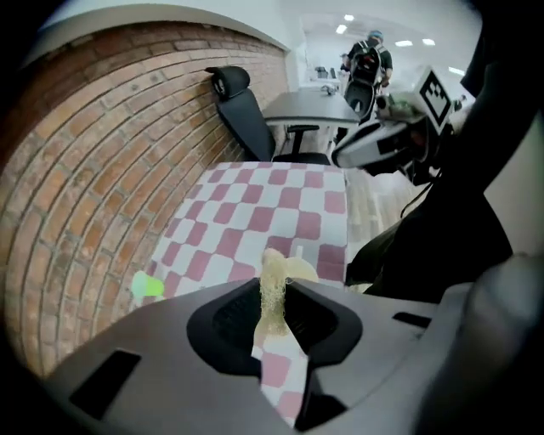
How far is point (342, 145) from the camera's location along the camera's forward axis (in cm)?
15.4

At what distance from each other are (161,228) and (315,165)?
65.2cm

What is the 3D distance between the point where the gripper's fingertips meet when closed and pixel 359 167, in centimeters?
16.2

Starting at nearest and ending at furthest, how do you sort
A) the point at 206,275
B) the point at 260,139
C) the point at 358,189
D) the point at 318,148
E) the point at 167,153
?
the point at 206,275
the point at 167,153
the point at 260,139
the point at 358,189
the point at 318,148

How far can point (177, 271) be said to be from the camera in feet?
1.074

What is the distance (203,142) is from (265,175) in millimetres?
368

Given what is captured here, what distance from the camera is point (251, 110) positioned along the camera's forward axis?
1.994ft

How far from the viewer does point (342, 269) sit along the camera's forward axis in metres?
0.274

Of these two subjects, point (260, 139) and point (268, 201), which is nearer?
point (268, 201)

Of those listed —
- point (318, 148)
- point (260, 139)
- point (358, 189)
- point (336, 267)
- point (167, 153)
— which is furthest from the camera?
point (318, 148)

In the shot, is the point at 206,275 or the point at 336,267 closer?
the point at 336,267

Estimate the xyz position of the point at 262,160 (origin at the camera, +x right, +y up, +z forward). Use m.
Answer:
(-0.056, 0.309, 0.670)

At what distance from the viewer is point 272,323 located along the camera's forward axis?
9.6 centimetres

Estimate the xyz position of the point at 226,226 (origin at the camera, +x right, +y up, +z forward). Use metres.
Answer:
(-0.143, -0.031, 0.388)

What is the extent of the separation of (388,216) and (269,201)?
1.527 metres

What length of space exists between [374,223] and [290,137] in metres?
2.014

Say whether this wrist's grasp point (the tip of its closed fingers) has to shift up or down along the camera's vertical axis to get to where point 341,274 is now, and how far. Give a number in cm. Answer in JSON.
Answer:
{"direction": "down", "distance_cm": 8.5}

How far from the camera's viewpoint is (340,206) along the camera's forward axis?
366 millimetres

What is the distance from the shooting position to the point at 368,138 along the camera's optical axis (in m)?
0.119

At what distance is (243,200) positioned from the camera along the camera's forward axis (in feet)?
1.421

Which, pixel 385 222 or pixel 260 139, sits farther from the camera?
pixel 385 222

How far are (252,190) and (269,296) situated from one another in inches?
15.65

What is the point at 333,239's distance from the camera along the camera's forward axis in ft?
1.045

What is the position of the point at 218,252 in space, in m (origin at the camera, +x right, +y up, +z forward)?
(-0.155, -0.103, 0.345)

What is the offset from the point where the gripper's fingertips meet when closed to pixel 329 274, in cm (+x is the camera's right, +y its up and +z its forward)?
(12.6, -8.4, 16.5)

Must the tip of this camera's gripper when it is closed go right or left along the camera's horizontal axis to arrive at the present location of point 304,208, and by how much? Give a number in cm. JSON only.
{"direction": "right", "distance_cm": 8.9}

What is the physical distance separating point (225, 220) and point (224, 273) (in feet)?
0.540
